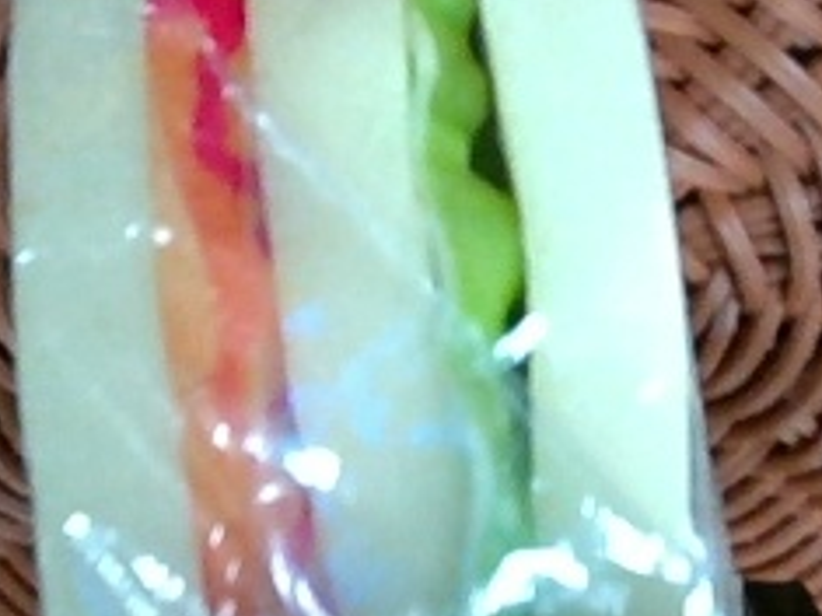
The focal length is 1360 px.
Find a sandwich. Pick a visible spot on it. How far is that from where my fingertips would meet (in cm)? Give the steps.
Where the fingertips would meet: at (349, 600), depth ≈ 16.3 cm
Sandwich: at (390, 610), depth ≈ 9.7 cm
Forward = object depth - fingertip depth = 9.7 - 16.3 = -6.6 cm
Right of the fingertips ≈ 0.8 cm
Down from the fingertips ≈ -2.1 cm
Straight-line distance = sqrt(forward^2 + right^2 + down^2) = sqrt((-6.6)^2 + 0.8^2 + (-2.1)^2) = 7.0 cm
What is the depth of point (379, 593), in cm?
9.7
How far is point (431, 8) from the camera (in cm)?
10.3
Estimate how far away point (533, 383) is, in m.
0.099
